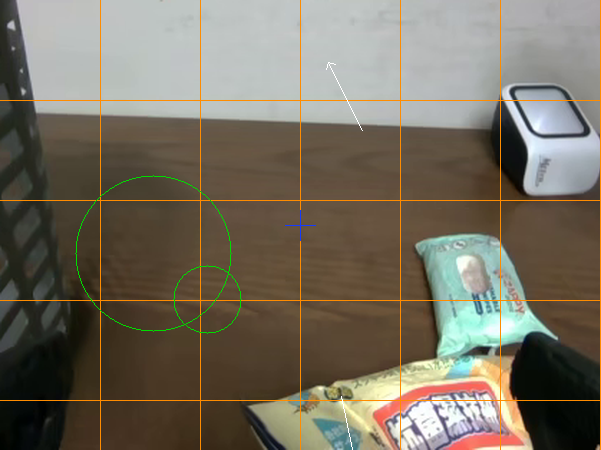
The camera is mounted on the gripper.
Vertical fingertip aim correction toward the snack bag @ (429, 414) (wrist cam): down
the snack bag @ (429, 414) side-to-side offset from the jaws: right 8.2 cm
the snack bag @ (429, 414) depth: 26.8 cm
